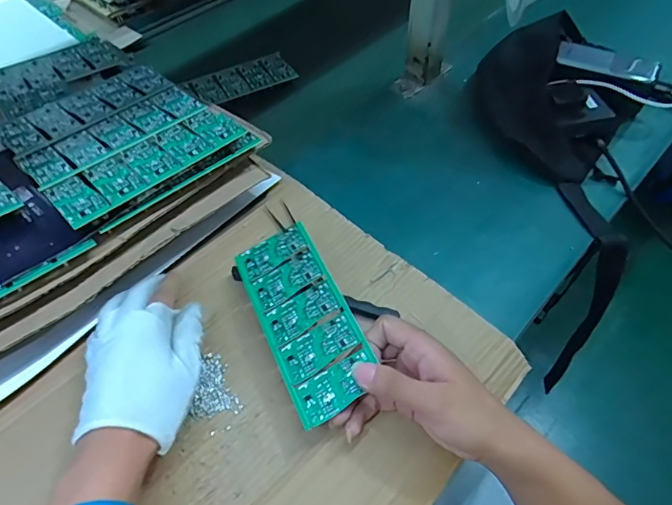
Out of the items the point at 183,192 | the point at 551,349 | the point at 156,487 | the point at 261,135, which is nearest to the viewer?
the point at 156,487

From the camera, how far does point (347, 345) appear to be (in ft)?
1.22

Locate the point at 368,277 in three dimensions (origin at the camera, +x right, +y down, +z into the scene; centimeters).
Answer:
(3.3, 2.5, 46.7)

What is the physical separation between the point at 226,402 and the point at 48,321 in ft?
0.53

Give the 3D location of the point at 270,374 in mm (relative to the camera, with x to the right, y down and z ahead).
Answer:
(-58, 107, 404)

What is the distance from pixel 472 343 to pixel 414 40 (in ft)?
1.31

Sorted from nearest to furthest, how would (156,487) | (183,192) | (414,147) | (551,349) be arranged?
(156,487)
(183,192)
(414,147)
(551,349)

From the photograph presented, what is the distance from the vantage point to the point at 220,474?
35.9cm

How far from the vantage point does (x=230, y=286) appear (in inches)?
17.79

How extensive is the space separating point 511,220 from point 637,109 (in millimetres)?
208

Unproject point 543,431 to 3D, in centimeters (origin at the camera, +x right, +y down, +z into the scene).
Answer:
(47.2, 40.7, 104.4)

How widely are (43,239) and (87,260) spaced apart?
0.04 metres

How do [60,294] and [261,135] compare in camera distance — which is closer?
[60,294]

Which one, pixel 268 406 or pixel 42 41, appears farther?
pixel 42 41

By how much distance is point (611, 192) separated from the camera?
0.52 metres

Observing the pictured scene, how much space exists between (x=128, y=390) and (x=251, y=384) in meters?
0.10

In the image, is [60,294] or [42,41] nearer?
[60,294]

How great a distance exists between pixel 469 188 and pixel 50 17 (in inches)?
24.06

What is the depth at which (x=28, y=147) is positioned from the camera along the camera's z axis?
1.491 ft

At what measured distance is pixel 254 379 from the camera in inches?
15.85

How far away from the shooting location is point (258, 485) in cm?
35.3

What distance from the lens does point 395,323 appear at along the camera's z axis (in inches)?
14.33

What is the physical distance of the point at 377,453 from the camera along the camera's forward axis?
0.36 meters
